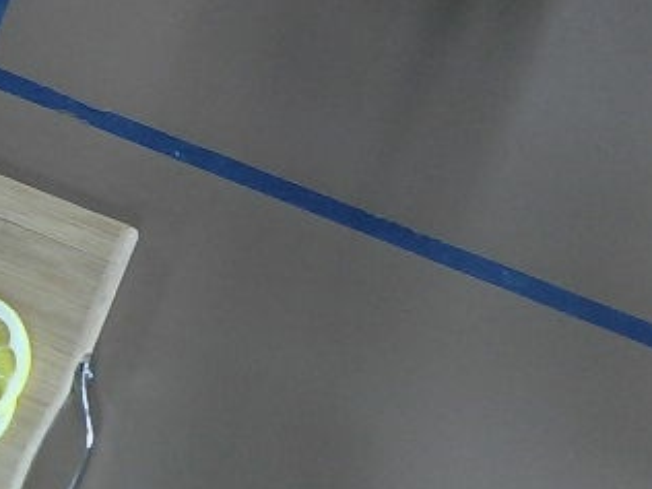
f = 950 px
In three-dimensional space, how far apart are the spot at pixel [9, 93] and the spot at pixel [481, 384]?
Approx. 26.2 centimeters.
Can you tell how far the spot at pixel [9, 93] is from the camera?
Approx. 45.5 centimeters.
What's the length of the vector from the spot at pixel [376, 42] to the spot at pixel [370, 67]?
Approx. 1.3 centimeters.
